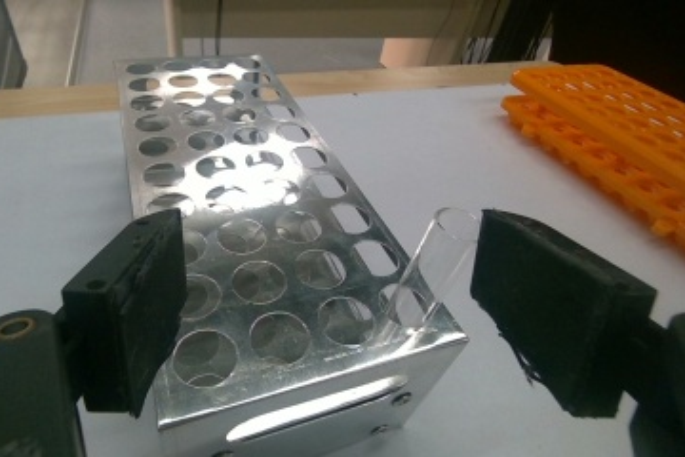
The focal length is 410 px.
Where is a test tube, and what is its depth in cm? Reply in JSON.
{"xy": [448, 242], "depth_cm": 9.6}
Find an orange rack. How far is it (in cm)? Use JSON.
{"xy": [600, 119], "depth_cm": 33.1}
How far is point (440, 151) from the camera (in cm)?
36.5
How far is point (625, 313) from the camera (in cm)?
6.6
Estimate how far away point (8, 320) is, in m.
0.065
